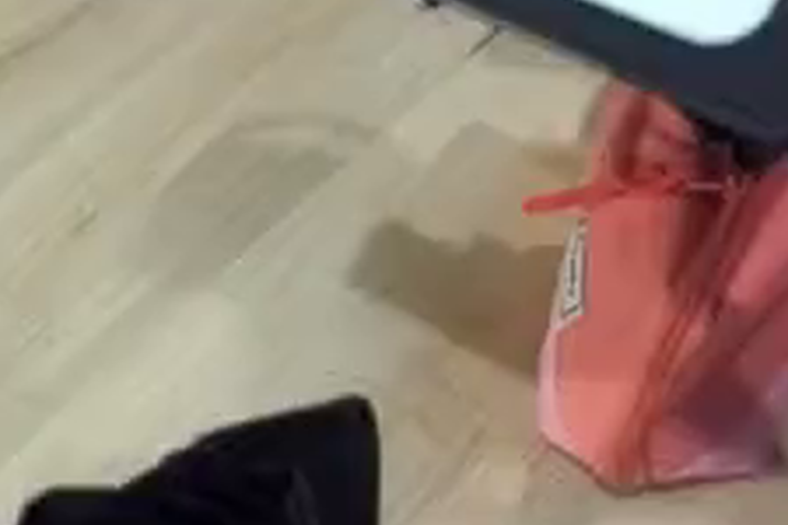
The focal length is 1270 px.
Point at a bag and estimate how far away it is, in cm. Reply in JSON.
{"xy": [705, 264], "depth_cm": 36.3}
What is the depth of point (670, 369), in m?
0.37
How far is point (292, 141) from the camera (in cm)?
49.8
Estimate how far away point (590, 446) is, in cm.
40.5
